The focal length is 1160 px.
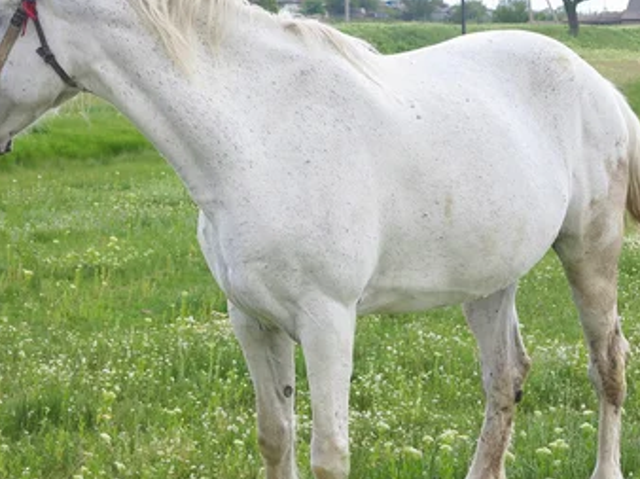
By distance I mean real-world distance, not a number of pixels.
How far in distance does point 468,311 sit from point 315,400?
173 centimetres

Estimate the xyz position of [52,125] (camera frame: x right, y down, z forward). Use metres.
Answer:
(-5.72, -2.42, 24.48)

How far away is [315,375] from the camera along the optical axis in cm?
484

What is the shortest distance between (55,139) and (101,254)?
10941mm

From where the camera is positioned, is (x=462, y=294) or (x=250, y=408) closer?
(x=462, y=294)

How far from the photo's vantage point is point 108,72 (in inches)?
190

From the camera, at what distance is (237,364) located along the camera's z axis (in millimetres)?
8550

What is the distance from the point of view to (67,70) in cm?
482

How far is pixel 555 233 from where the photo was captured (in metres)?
5.96

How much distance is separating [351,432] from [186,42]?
3.13 metres

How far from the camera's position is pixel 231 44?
16.3 ft

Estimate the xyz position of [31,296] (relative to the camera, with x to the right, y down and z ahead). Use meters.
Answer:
(-2.64, 0.52, 10.55)

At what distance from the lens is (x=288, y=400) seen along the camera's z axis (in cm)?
546

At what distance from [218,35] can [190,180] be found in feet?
2.10

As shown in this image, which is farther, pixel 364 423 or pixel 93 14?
pixel 364 423

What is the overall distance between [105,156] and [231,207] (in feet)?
60.6

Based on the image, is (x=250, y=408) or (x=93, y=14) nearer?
(x=93, y=14)

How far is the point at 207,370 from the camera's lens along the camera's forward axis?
8.47 metres

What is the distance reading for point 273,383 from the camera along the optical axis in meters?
5.40

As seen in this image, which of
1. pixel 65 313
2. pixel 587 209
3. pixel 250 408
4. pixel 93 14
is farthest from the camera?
pixel 65 313

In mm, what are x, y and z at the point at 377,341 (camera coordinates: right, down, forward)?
(466, 825, 9413)

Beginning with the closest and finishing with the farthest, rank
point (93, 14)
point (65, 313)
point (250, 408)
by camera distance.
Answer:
point (93, 14) → point (250, 408) → point (65, 313)

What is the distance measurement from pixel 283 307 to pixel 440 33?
6845 cm
